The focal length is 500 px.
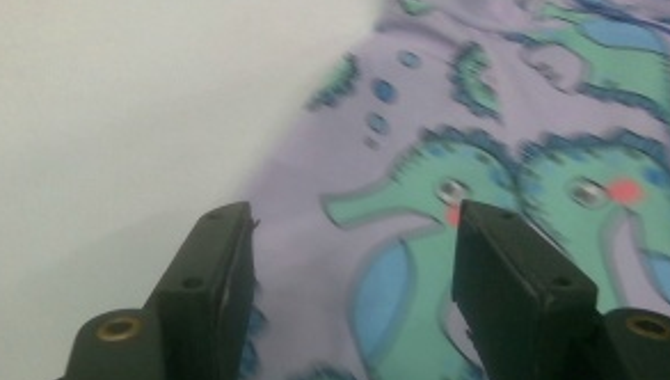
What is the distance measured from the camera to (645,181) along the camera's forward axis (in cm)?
17.1

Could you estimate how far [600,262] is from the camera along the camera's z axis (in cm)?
15.0

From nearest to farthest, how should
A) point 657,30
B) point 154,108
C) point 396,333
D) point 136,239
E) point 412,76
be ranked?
point 396,333 < point 136,239 < point 154,108 < point 412,76 < point 657,30

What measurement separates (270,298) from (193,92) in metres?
0.086

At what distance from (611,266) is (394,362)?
83 millimetres

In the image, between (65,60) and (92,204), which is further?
(65,60)

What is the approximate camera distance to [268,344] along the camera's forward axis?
4.08 inches

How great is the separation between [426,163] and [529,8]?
0.335ft

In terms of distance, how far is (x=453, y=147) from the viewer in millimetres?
170

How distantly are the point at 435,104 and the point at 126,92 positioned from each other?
4.19 inches

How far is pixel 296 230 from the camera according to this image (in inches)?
5.61

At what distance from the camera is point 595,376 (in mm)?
68

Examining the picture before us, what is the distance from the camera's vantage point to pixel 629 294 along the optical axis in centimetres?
14.2

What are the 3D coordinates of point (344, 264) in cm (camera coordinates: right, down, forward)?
(0.2, 1.9, 12.6)

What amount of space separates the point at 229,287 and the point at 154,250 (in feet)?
0.214

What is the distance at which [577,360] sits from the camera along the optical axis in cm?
7.2

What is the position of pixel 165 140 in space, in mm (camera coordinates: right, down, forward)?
(-54, -16, 156)

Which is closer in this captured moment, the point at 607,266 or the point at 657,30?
the point at 607,266

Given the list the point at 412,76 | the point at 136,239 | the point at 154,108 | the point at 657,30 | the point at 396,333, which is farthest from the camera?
the point at 657,30

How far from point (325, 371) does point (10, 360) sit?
0.257 ft

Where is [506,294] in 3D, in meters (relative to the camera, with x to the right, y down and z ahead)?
(0.027, 0.017, 0.080)

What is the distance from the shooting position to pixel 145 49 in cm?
17.6

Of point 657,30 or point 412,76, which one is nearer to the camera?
point 412,76
